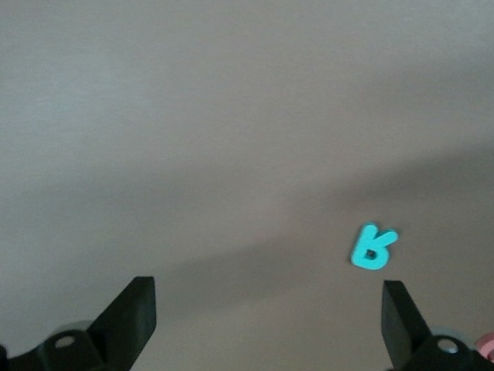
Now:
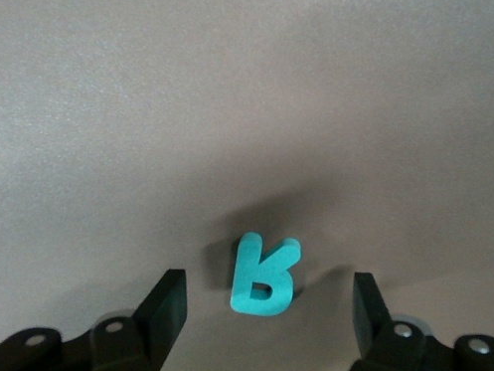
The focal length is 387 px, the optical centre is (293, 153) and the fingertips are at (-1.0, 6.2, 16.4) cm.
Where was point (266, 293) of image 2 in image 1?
[372, 257]
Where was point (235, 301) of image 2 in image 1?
[354, 258]
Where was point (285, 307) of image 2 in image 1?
[382, 266]
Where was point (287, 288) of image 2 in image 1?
[386, 255]
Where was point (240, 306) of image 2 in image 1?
[357, 262]
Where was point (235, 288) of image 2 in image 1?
[356, 251]
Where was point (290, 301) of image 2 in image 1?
[385, 263]
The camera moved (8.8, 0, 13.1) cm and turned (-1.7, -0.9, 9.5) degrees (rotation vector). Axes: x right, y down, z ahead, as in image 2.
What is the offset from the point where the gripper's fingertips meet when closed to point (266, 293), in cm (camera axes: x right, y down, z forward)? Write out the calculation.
Match in image 1: (372, 257)
Lens distortion: small
With the camera's turn undone = (372, 257) rotated by (1.7, 0.9, -9.5) degrees = (393, 230)
Disparity in x = 393 - 266 = 127 px
Pixels from centre = 393 - 293 = 100 px
Depth = (focal length × move right - pixels from centre × move ahead) / disparity = (387 × 8.8 - 100 × 13.1) / 127 = (3405.6 - 1310) / 127 = 2095.6 / 127 = 16.5 cm
Right of the camera = (x - centre x) × depth / focal length = (266 - 293) × 16.5 / 387 = -1.2 cm
Down from the camera = (y - centre y) × depth / focal length = (293 - 153) × 16.5 / 387 = 6.0 cm
Offset = (right, down, depth) - fingertips = (-1.2, 6.0, 16.5) - (-1.0, 6.2, 16.4) = (-0.2, -0.2, 0.1) cm
Between the fingers? yes
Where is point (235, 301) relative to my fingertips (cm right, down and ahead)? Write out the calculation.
Match in image 1: (354, 258)
Lens distortion: small
With the camera's turn undone = (354, 258) rotated by (1.7, 0.9, -9.5) degrees = (375, 234)
Disparity in x = 375 - 235 = 140 px
Pixels from centre = 375 - 293 = 82 px
Depth = (focal length × move right - pixels from centre × move ahead) / disparity = (387 × 8.8 - 82 × 13.1) / 140 = (3405.6 - 1074.2) / 140 = 2331.4 / 140 = 16.7 cm
Right of the camera = (x - centre x) × depth / focal length = (235 - 293) × 16.7 / 387 = -2.5 cm
Down from the camera = (y - centre y) × depth / focal length = (301 - 153) × 16.7 / 387 = 6.4 cm
Offset = (right, down, depth) - fingertips = (-2.5, 6.4, 16.7) - (-1.0, 6.2, 16.4) = (-1.5, 0.2, 0.3) cm
Between the fingers? yes
